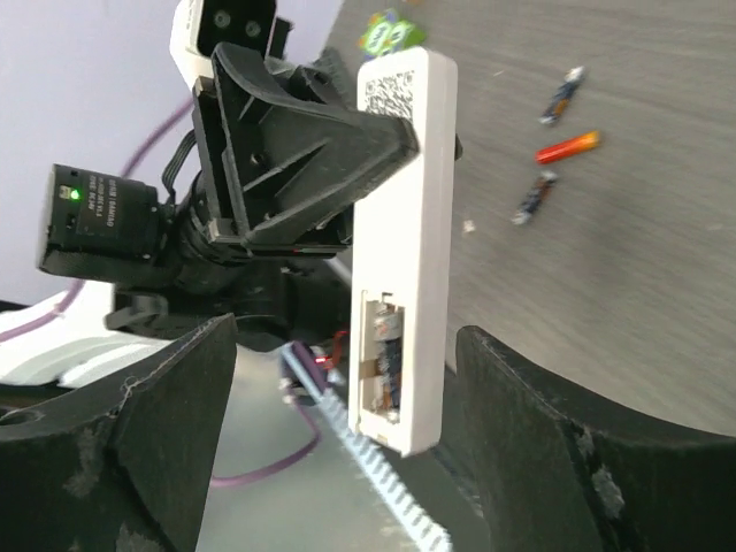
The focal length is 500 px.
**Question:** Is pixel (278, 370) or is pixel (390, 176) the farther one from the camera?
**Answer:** Pixel (278, 370) is the more distant one.

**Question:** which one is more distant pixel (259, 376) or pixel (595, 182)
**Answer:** Pixel (259, 376), by depth.

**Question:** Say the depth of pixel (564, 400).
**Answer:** 8.9 centimetres, roughly.

